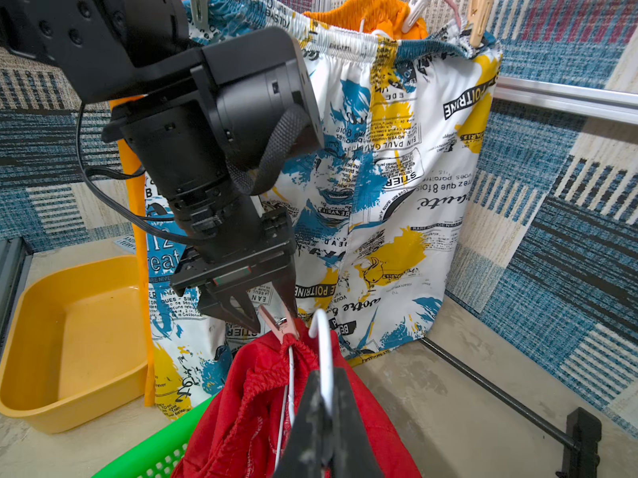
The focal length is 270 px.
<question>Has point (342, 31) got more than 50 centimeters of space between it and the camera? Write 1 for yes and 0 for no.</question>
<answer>0</answer>
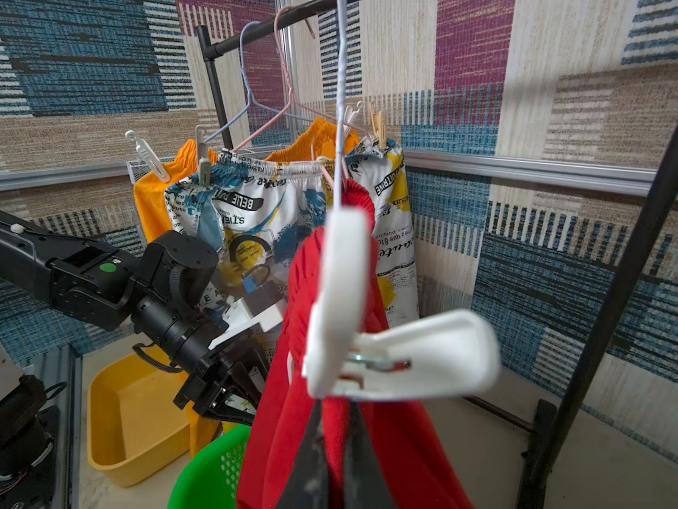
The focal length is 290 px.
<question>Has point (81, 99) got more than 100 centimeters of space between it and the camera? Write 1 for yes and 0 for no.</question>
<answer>0</answer>
